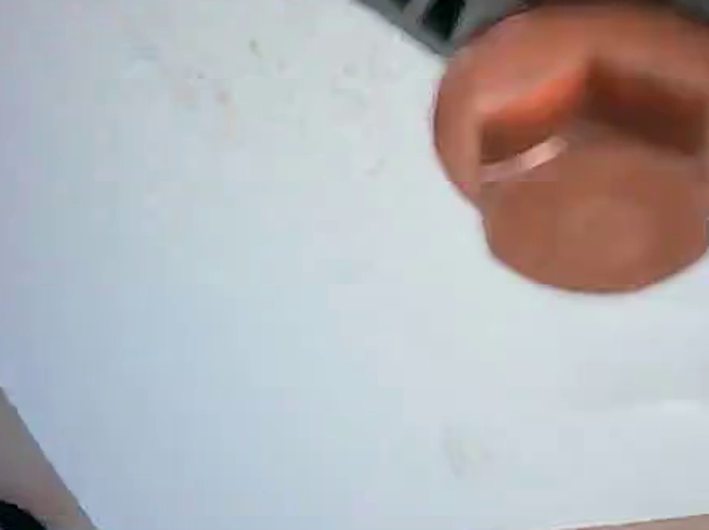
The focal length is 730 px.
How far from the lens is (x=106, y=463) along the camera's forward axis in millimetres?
233

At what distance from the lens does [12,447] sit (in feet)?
0.765

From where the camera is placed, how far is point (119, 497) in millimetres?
235

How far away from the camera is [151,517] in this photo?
0.776ft

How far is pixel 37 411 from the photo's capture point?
9.05 inches

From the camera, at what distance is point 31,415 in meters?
0.230
